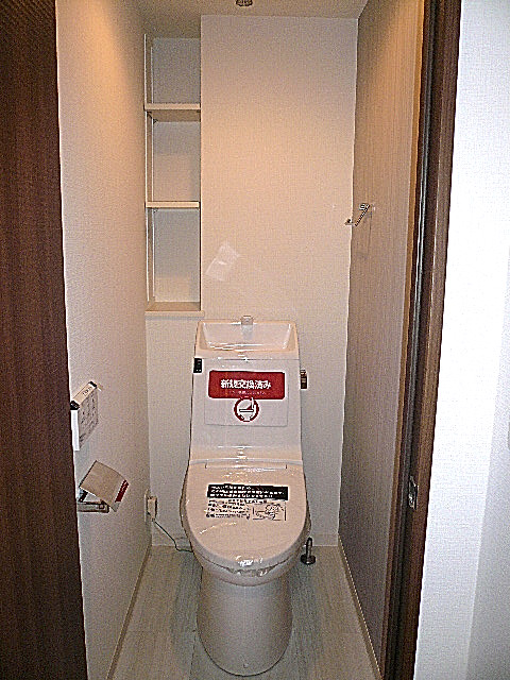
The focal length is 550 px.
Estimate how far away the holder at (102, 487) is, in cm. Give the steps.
Edge pixels: (105, 464), (78, 512)
Real size ≈ 13.6 cm
Size in pixels = √((105 − 78)² + (512 − 464)²) = 55 px
Distance from the camera = focal length × real size ÷ size in pixels = 550 × 13.6 ÷ 55 = 136.0 cm
